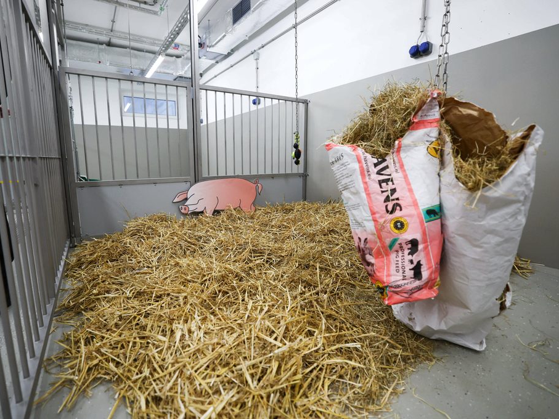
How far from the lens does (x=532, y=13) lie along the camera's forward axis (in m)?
2.07

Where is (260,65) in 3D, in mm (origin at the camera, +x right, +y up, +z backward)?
(-365, 2756, -5404)

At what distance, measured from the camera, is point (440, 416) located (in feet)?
3.22

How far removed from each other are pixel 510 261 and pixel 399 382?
62 cm

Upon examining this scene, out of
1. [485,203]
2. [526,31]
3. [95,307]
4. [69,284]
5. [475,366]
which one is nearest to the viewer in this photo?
[485,203]

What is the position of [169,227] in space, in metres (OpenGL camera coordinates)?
(-0.99, -0.16, -2.56)

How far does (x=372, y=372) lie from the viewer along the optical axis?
1.11 meters

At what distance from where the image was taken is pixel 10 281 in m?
0.87

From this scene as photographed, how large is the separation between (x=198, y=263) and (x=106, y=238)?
1.21m

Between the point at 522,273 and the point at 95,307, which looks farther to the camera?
the point at 522,273

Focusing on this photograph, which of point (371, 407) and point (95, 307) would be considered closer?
point (371, 407)

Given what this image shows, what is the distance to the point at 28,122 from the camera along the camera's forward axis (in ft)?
4.17

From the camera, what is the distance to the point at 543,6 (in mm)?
2019

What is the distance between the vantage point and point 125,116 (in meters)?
7.79

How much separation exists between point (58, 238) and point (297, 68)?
3.99 m

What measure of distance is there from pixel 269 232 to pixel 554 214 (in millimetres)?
2157

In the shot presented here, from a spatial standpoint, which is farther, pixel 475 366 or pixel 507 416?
pixel 475 366

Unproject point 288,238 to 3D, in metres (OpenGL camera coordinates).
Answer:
(0.08, -0.24, -2.34)

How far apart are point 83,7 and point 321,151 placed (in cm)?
496

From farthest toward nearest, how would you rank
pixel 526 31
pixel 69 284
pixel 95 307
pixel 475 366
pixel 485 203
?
pixel 526 31
pixel 69 284
pixel 95 307
pixel 475 366
pixel 485 203

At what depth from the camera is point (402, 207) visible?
1.09 meters

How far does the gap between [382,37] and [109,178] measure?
4993 mm

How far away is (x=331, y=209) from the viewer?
331 centimetres
